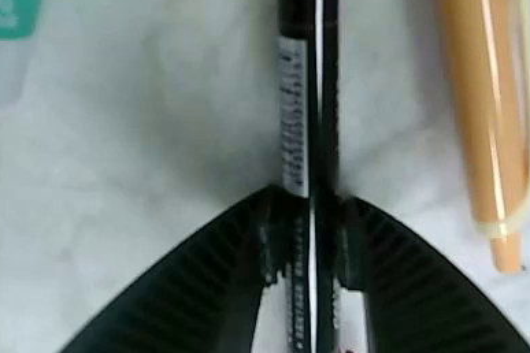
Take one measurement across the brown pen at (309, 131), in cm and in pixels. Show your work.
Real span ~ 1.0 cm
Endpoints: (281, 133), (337, 130)
Apparent span = sqrt((337 - 281)**2 + (133 - 130)**2) = 56 px
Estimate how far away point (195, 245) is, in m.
0.11
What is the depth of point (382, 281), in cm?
9.8
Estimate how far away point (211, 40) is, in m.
0.11
